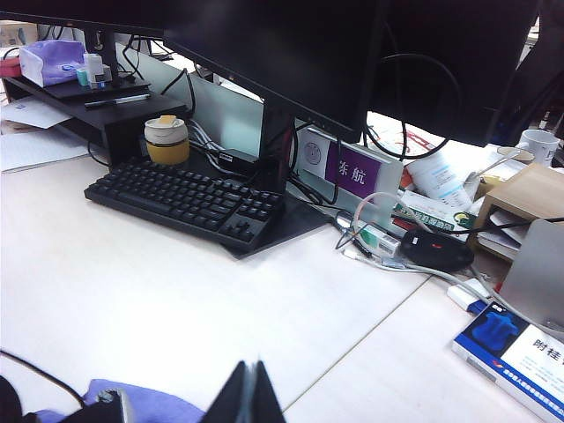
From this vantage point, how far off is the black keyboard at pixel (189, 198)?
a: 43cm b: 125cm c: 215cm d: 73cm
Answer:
d
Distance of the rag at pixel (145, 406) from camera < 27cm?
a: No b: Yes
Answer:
a
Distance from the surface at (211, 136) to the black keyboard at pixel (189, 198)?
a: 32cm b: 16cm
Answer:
a
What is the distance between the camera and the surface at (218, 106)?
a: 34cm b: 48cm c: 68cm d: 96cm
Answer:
d
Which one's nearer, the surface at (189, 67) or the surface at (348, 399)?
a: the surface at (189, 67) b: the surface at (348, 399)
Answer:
b
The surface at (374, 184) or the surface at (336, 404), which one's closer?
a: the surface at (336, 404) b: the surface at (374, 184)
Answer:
a
